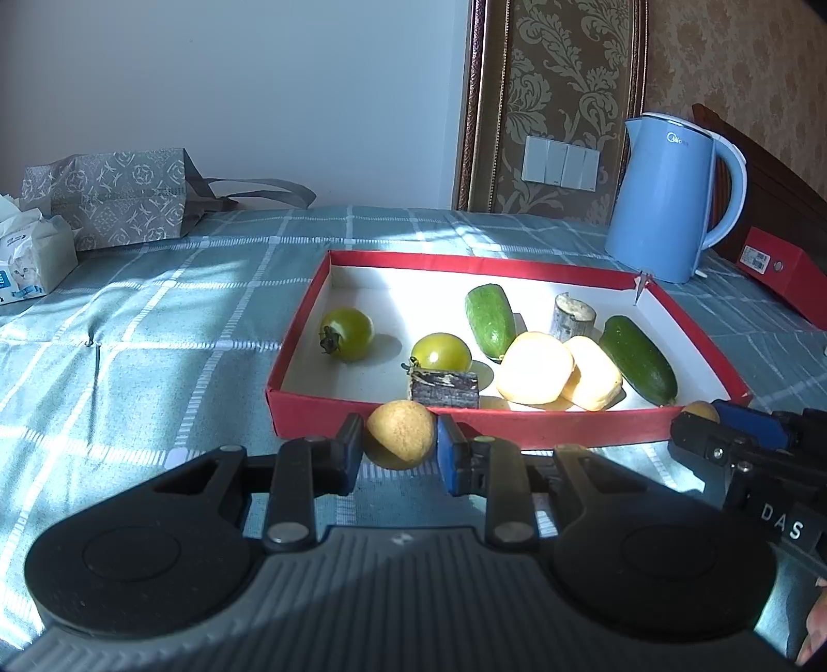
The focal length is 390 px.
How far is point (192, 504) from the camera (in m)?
0.062
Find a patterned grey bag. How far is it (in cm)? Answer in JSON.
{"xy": [122, 197], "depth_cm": 38.0}
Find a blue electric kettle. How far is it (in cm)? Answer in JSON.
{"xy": [659, 234], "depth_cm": 43.0}
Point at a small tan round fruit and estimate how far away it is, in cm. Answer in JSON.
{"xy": [400, 434], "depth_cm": 13.3}
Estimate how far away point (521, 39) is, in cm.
52.6
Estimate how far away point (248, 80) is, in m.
0.559
